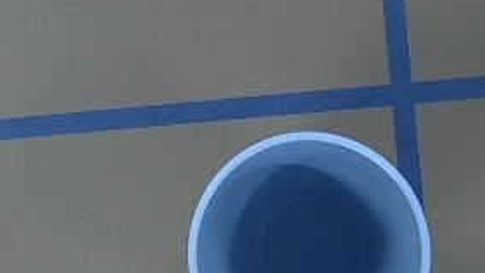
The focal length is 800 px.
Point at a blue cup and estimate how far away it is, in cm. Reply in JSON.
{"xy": [309, 237], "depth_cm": 36.5}
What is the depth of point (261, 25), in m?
0.38
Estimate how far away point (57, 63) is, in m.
0.38
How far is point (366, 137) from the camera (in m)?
0.37
